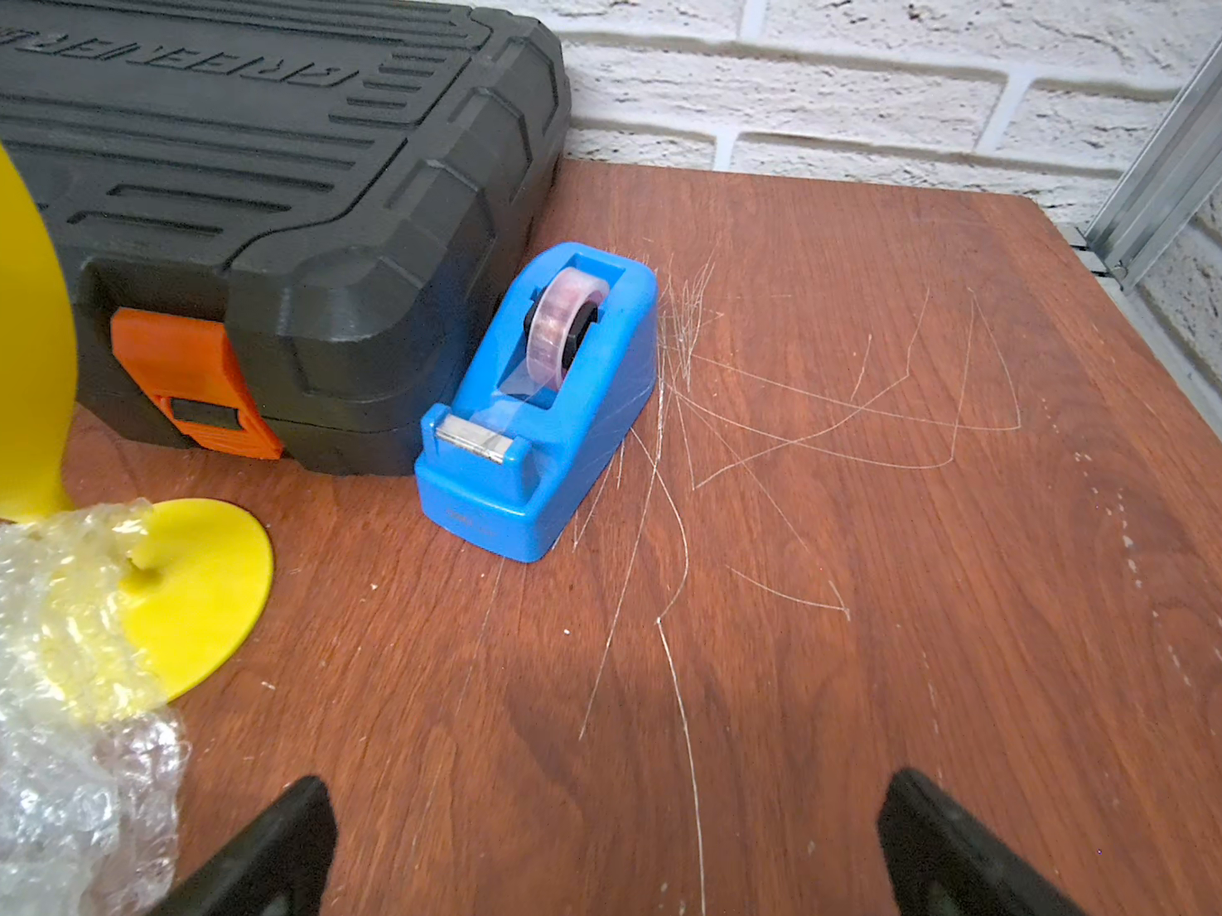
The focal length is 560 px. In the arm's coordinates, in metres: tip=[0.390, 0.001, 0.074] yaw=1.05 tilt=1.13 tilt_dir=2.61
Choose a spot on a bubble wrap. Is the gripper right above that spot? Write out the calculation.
Bubble wrap: pixel (16, 754)
Spot straight below the gripper: (610, 860)
Error right in the picture ≈ -0.162 m
Error up in the picture ≈ 0.020 m
Picture right, in the arm's axes = (cos(yaw), sin(yaw)) = (cos(1.05), sin(1.05)) = (0.498, 0.867)
Picture up, in the arm's axes = (-sin(yaw), cos(yaw)) = (-0.867, 0.498)
Move = error right * picture right + error up * picture up = -0.162 * (0.498, 0.867) + 0.020 * (-0.867, 0.498) = (-0.098, -0.130) m
Target = tip + move = (0.390, 0.001) + (-0.098, -0.130) = (0.292, -0.129) m
Distance to move = sqrt((-0.098)^2 + (-0.130)^2) = 0.163 m
Lined up (within 0.02 m)? 0.163 >= 0.02, so no
